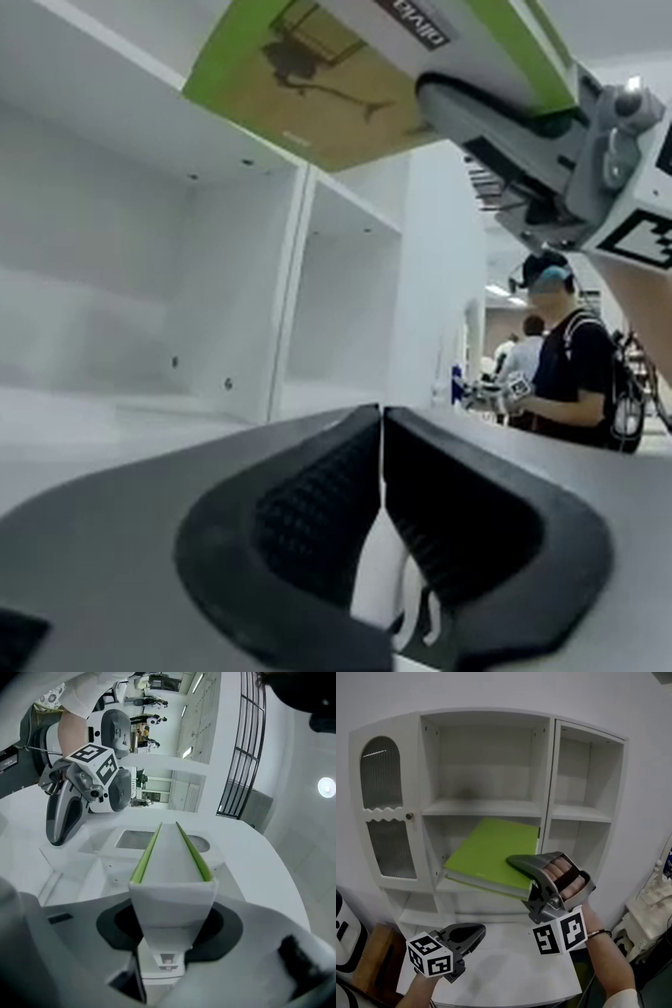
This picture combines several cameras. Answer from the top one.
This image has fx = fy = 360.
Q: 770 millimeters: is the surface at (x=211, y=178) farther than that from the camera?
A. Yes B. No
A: B. No
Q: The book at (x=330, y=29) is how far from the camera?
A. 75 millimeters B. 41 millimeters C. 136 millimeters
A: C. 136 millimeters
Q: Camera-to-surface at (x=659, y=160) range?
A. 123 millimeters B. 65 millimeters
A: A. 123 millimeters
